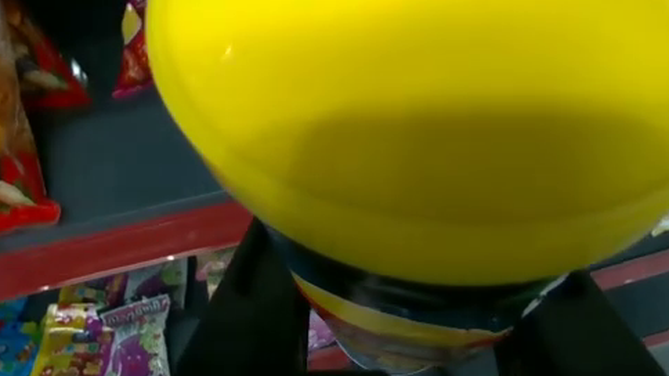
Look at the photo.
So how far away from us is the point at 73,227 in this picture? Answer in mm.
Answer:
373 mm
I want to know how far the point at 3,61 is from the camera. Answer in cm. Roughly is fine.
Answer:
41 cm
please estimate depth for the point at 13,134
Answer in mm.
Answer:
391 mm
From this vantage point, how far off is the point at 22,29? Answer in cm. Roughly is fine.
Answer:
45 cm
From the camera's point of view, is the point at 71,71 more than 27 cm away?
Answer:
yes
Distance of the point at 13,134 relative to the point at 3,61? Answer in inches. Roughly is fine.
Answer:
3 in
